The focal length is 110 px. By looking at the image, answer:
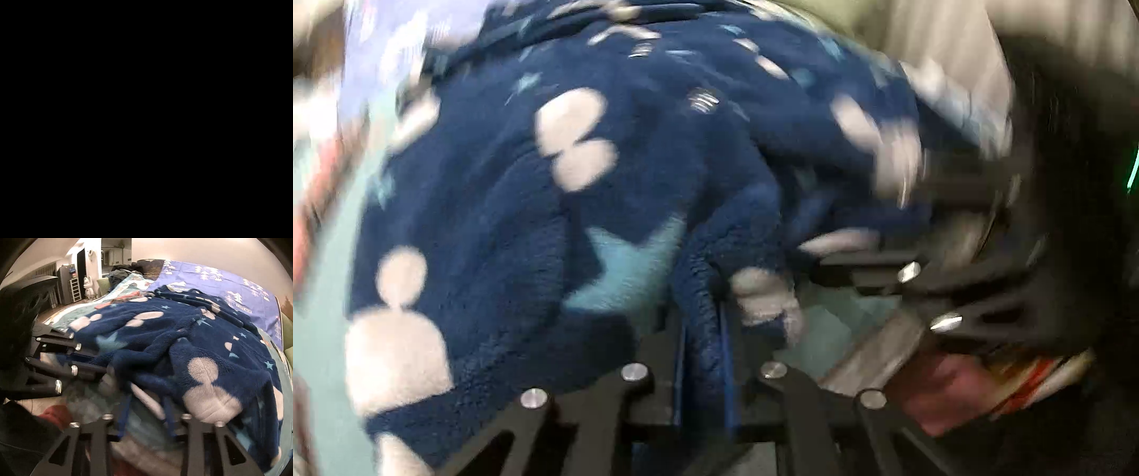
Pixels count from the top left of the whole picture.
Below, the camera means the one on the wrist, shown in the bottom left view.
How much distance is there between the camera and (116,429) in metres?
0.068

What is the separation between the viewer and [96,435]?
56mm

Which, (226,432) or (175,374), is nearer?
(226,432)

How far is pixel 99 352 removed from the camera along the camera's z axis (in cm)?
14.2

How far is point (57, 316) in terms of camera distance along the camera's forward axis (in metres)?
0.601

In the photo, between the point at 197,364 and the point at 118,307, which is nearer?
the point at 197,364

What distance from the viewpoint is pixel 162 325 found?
0.164 metres

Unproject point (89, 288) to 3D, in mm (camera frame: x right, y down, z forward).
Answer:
(-1619, -2217, 2323)

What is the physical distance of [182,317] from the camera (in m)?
0.181

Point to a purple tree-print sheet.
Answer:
[238, 287]

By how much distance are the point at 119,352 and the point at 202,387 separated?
9.3 cm

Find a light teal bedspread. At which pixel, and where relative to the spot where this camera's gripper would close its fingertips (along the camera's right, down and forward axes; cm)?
(65, 320), offset (-51.9, -33.2, 41.7)

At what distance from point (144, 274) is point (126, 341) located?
1.518m

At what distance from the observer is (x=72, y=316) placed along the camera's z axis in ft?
1.912

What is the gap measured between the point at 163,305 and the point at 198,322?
0.115 metres

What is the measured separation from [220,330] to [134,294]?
0.613 metres

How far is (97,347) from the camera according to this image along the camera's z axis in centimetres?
14.9

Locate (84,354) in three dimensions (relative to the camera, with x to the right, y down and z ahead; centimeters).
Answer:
(-7.6, -1.5, 12.3)

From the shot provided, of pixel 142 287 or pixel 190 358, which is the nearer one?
pixel 190 358
